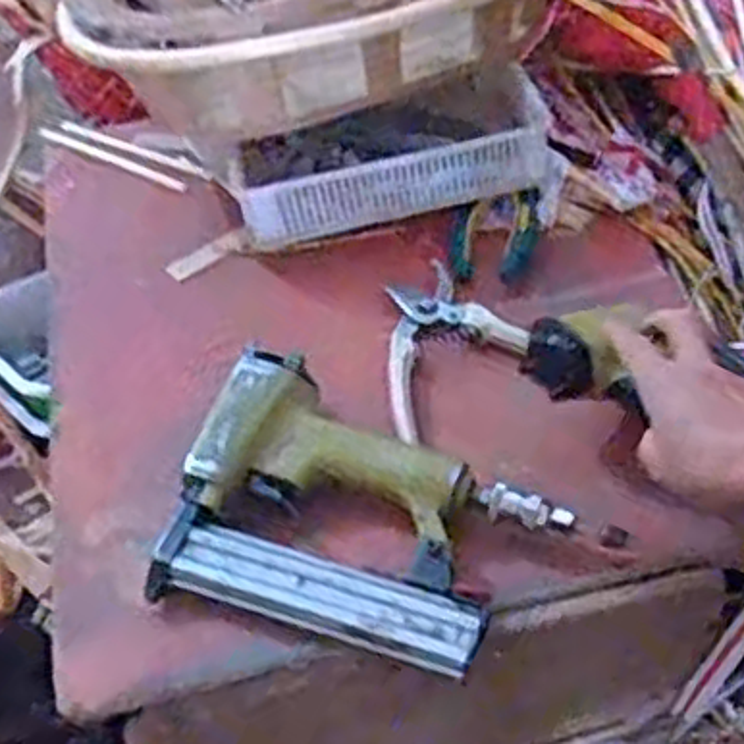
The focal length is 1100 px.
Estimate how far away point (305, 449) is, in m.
0.614
